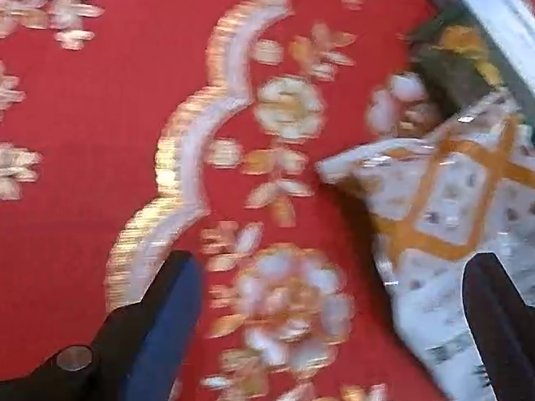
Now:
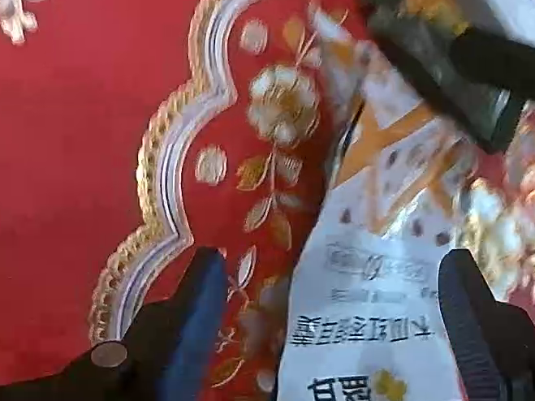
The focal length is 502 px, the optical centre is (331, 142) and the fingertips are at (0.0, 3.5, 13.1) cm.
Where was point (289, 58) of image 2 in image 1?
[298, 70]
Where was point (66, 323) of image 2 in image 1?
[92, 271]
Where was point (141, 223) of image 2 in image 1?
[161, 195]
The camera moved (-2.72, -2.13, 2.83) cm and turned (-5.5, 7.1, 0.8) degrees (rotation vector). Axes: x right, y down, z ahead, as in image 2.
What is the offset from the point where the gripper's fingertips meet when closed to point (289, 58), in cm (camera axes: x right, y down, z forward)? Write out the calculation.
Same point in image 1: (298, 70)
Lens distortion: small
Corrected for the turn = (298, 70) rotated by (5.5, -7.1, -0.8) degrees = (232, 19)
Shift in x = 232 − 289 = -57 px
Pixels from centre = 232 − 331 = -99 px
Depth = (focal length × move right − pixels from centre × move ahead) / shift = (502 × (-2.72) − (-99) × 2.83) / (-57) = (-1365.44 − (-280.17)) / (-57) = -1085.27 / (-57) = 19.0 cm
Right of the camera = (x − centre x) × depth / focal length = (289 − 331) × 19.0 / 502 = -1.6 cm
Down from the camera = (y − centre y) × depth / focal length = (58 − 142) × 19.0 / 502 = -3.2 cm
Offset = (right, down, depth) − fingertips = (-1.6, -3.2, 19.0) − (0.0, 3.5, 13.1) = (-1.6, -6.7, 5.9) cm
Between the fingers? no
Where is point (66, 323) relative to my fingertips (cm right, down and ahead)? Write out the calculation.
Same point in image 1: (92, 271)
Lens distortion: too large to triangulate
Depth by eye ≈ 12.8 cm
Right of the camera ≈ -7.9 cm
Down from the camera ≈ 5.4 cm
Offset = (right, down, depth) − fingertips = (-7.9, 5.4, 12.8) − (0.0, 3.5, 13.1) = (-7.9, 1.9, -0.3) cm
Between the fingers? no
